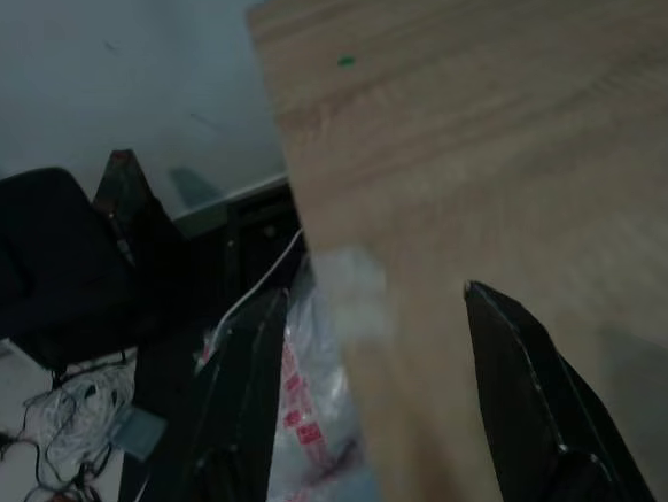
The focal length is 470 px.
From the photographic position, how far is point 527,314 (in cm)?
8.8

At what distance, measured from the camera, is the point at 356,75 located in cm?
35.5

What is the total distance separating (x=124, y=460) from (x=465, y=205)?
0.949 meters

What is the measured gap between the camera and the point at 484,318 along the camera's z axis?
3.84 inches

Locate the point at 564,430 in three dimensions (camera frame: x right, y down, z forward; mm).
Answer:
(33, 26, 68)

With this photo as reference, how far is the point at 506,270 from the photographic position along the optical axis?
0.170 m

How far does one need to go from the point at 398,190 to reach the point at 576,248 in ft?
0.307

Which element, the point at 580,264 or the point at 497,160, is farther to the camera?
the point at 497,160

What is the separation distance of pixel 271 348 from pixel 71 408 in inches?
44.11

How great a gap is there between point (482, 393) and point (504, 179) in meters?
0.131

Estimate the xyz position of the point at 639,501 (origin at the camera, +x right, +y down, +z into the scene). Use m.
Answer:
(0.041, 0.033, 0.062)

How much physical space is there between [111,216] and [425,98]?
76.9 cm

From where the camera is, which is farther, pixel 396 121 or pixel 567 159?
pixel 396 121

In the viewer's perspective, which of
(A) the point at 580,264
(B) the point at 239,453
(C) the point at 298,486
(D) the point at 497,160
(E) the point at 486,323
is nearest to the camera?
(B) the point at 239,453

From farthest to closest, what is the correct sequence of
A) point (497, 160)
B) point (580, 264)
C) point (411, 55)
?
point (411, 55) → point (497, 160) → point (580, 264)

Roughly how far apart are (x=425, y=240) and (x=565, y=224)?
0.055 m

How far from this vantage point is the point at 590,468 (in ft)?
0.212

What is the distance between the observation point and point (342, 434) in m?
0.703

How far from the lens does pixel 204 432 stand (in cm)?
6.8

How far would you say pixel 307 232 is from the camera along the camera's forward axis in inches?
9.49

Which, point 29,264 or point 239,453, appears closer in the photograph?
point 239,453

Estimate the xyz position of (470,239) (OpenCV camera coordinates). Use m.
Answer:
(0.055, -0.005, 0.189)

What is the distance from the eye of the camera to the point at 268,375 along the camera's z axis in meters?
0.089
